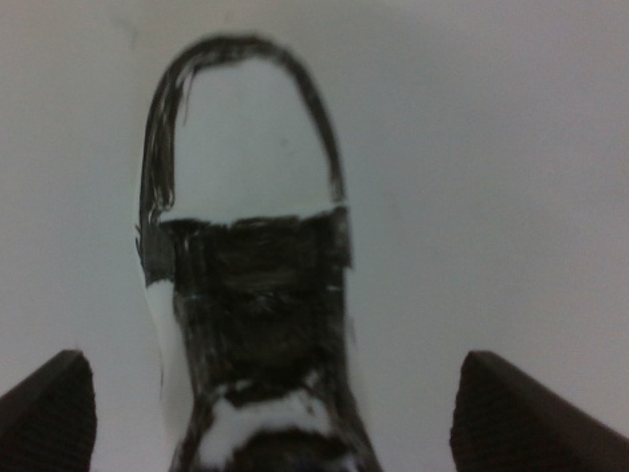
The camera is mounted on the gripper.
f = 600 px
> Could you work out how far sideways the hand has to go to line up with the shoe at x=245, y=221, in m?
0.007 metres to the left.
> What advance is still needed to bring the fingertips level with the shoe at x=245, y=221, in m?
The shoe at x=245, y=221: 0.021 metres.
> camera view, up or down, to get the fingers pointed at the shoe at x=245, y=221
I'd say up.
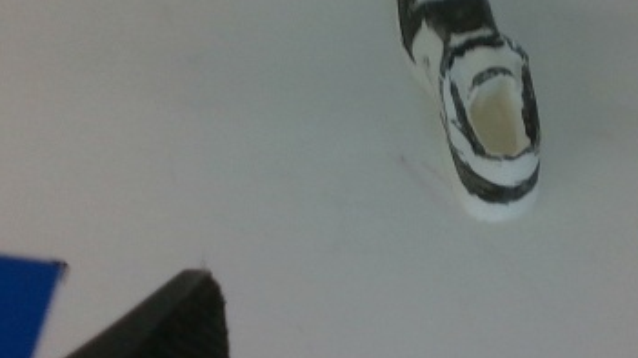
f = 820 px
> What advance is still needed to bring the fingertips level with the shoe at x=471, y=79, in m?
The shoe at x=471, y=79: 0.290 metres.
